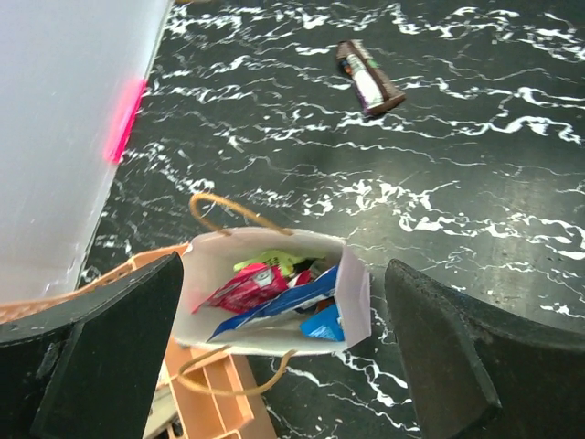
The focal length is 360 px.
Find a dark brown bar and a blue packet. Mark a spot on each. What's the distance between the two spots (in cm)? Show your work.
Dark brown bar: pixel (367, 78), depth ≈ 49.0 cm
Blue packet: pixel (292, 302), depth ≈ 31.0 cm
Offset across the image ≈ 28.7 cm
Depth offset = 49.0 - 31.0 = 18.0 cm
Total distance = √(offset across the image² + depth offset²) = √(28.7² + 18.0²) = 33.9 cm
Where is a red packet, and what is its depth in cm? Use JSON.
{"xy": [239, 288], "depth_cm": 33.8}
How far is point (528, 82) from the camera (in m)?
0.451
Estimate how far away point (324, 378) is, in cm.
45.5
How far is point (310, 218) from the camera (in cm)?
50.3
